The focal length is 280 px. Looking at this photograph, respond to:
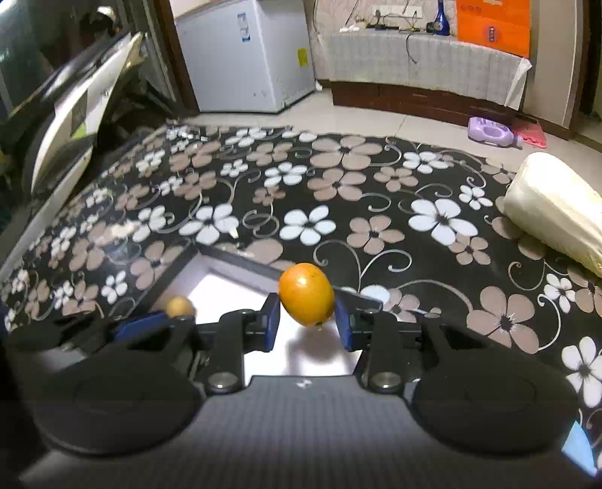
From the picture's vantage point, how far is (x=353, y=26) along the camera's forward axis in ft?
4.908

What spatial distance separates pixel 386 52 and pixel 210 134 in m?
1.289

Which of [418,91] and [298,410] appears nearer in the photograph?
[298,410]

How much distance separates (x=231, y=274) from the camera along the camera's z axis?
9.51 inches

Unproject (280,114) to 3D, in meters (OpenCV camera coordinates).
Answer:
(-0.172, -0.796, 1.779)

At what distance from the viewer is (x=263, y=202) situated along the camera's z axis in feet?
1.104

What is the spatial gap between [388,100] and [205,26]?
1.336m

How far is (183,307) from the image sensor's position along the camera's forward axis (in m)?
0.209

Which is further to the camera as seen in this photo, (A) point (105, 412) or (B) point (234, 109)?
(B) point (234, 109)

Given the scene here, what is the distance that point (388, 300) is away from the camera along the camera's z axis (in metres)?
0.219

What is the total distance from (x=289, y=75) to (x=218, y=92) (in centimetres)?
55.5

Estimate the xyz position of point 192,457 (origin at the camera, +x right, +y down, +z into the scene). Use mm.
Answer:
(-19, 38, 33)

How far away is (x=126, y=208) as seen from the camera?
15.22 inches

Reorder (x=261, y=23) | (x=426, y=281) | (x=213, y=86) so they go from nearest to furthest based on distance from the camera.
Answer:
(x=426, y=281) → (x=261, y=23) → (x=213, y=86)

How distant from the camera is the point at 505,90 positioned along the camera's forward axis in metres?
1.058

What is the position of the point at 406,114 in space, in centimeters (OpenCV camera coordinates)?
(61.4, -71.4, 152.6)

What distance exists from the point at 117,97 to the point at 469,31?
1.714 m

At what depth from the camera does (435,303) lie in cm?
20.9

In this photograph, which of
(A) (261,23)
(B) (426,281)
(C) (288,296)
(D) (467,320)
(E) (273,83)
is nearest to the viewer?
(C) (288,296)

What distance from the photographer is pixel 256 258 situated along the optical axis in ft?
0.900

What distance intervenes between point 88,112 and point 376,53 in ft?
4.824

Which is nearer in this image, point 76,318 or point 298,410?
point 298,410

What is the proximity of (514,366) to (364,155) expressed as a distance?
0.362 metres
